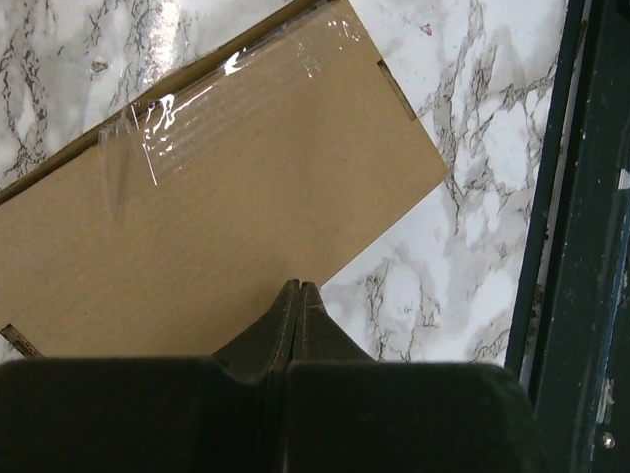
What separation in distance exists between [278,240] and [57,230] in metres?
0.078

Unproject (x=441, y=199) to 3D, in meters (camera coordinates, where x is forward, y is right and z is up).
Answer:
(0.247, 0.080, 0.023)

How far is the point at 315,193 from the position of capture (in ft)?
0.535

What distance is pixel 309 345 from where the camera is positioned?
0.085m

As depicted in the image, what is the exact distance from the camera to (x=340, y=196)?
0.547 feet

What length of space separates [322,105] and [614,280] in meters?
0.285

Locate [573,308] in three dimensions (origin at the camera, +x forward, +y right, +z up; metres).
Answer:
(0.292, 0.196, -0.054)

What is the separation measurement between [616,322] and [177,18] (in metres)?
0.368

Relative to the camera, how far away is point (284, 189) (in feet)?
0.520

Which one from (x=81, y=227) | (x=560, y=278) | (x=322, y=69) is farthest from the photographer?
(x=560, y=278)

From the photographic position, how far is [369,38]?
0.169m

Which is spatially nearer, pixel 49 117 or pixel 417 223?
pixel 49 117

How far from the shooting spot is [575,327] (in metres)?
0.293

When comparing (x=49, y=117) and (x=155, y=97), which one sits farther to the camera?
(x=49, y=117)

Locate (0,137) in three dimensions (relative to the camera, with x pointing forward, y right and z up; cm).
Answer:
(17.0, -13.7, 4.3)

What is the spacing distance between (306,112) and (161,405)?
0.145 metres

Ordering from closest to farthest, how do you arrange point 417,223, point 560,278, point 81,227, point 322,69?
point 81,227
point 322,69
point 417,223
point 560,278

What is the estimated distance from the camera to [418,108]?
9.39 inches

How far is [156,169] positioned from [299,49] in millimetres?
74

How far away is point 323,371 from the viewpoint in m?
0.033

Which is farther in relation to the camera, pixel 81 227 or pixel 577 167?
pixel 577 167

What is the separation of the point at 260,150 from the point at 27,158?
108 mm

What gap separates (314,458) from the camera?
2.9 cm
